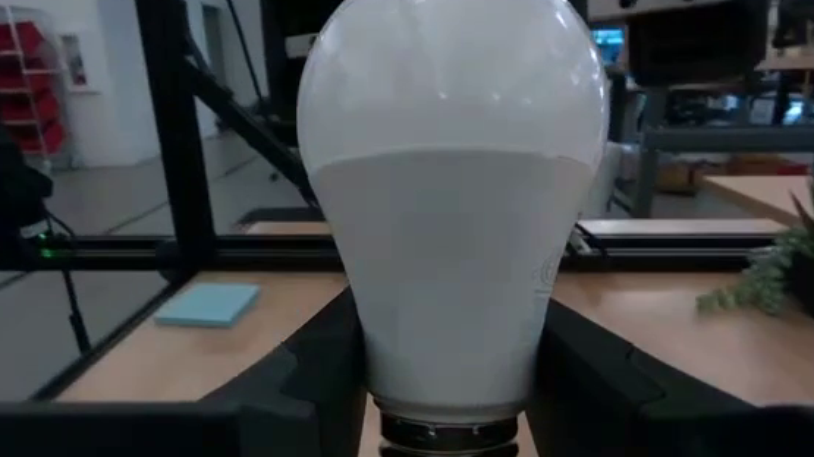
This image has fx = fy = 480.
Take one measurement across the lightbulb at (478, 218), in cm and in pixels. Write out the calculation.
True size ≈ 4.2 cm
Edge pixels: (326, 218), (575, 218)
Size in pixels = 575 - 326 = 249 px
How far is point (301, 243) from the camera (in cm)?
57.2
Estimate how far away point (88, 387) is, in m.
0.351
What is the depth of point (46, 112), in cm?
463.1
